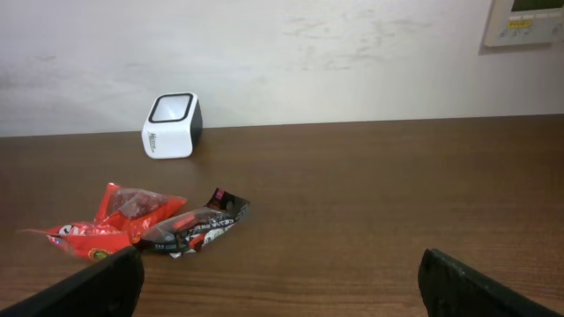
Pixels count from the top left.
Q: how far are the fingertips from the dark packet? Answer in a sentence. Measured from the fingertips, the dark packet is 0.247 metres away.
